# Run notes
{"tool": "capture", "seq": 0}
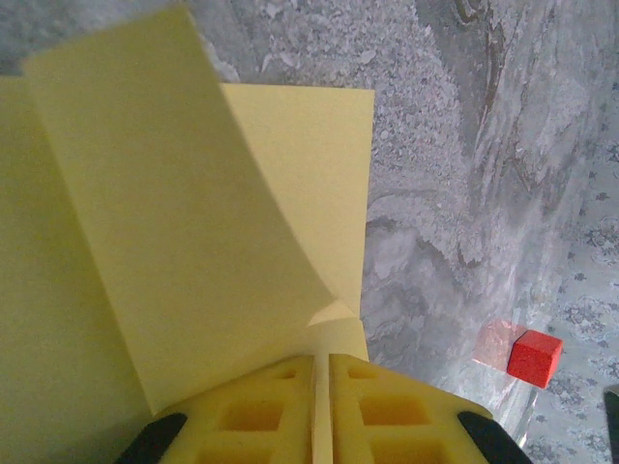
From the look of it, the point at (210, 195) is 0.063 m from the camera.
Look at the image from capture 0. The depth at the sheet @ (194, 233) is 0.063 m.
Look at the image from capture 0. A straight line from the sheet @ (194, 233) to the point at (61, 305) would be 0.021 m long.
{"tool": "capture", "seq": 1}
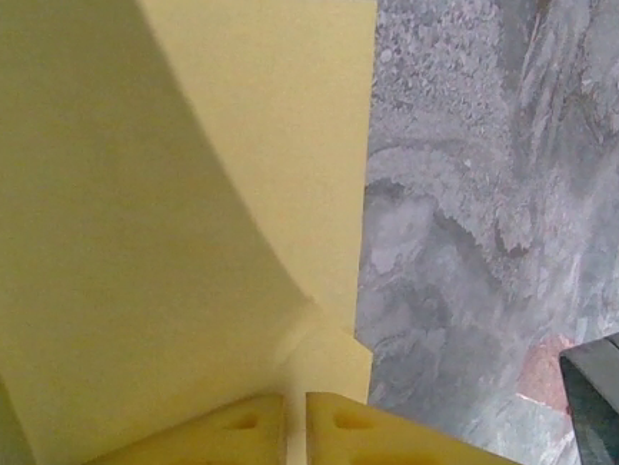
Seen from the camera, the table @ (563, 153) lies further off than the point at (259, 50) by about 0.127 m.
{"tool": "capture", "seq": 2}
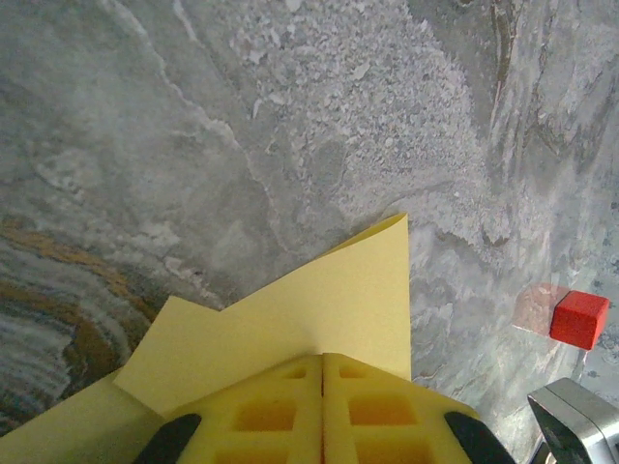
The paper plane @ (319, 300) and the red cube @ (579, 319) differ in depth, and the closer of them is the paper plane.
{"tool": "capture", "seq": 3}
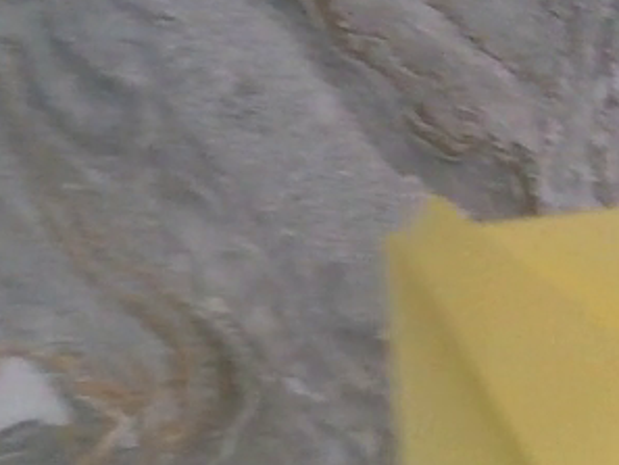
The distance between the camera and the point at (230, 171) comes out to 0.239 m.
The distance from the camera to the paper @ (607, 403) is 0.165 m.
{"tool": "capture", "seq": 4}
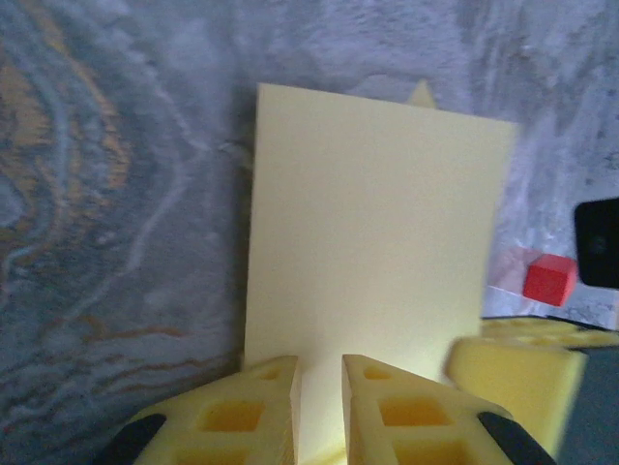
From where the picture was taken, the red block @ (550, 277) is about 0.311 m away.
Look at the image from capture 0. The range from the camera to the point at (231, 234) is 0.068 m.
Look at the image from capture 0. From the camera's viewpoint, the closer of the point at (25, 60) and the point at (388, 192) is the point at (25, 60).
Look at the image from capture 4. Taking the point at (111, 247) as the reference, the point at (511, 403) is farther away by 0.059 m.
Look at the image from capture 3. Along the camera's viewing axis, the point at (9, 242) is 0.200 m out.
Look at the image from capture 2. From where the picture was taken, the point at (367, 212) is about 0.099 m away.
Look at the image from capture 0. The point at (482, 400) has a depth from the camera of 0.283 m.
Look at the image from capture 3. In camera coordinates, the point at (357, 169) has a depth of 0.266 m.
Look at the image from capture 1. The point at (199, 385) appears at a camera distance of 0.079 m.
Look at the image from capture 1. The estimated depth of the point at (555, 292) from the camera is 0.242 m.
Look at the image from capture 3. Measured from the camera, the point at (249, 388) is 0.228 m away.
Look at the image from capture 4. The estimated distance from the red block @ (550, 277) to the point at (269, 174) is 0.312 m.
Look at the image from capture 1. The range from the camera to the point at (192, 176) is 0.069 m.
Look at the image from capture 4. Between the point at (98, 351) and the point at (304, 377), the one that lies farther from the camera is the point at (304, 377).
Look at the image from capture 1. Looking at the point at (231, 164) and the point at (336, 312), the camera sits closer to the point at (231, 164).
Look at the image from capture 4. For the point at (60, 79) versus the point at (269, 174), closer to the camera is the point at (60, 79).
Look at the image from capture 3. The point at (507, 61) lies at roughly 0.321 m from the camera.
